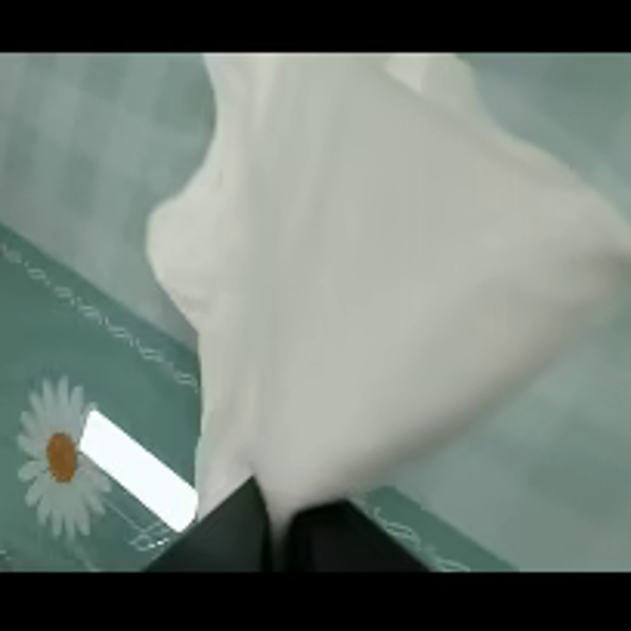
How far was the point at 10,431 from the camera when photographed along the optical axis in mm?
574

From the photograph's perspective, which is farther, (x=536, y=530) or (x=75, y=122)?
(x=75, y=122)

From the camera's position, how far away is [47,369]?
0.542 meters

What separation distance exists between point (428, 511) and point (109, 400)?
0.252 meters

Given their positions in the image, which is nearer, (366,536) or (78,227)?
(366,536)

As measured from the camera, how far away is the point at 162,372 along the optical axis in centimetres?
47.0

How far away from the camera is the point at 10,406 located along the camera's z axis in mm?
572

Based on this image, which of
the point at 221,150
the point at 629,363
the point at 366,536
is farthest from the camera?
the point at 221,150

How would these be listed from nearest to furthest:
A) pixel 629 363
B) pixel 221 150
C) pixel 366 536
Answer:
pixel 366 536, pixel 629 363, pixel 221 150

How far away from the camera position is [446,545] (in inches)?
14.05

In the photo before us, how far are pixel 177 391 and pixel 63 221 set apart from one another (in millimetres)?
167

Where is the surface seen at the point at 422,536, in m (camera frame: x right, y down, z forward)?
(0.055, 0.114, 0.364)

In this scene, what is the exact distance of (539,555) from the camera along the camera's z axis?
0.329 metres

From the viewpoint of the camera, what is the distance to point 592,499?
31.3cm

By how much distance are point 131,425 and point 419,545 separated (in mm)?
227

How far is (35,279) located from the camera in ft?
1.794

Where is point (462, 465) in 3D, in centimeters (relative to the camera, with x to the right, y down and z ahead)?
(7.2, 7.4, 35.1)

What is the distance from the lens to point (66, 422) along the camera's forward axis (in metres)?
0.530

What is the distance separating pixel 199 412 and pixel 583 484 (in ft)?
0.773

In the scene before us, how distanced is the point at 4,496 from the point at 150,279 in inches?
10.21

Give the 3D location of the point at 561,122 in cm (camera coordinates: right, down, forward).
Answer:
(10.3, -8.1, 31.1)

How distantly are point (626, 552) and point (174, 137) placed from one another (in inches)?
13.28
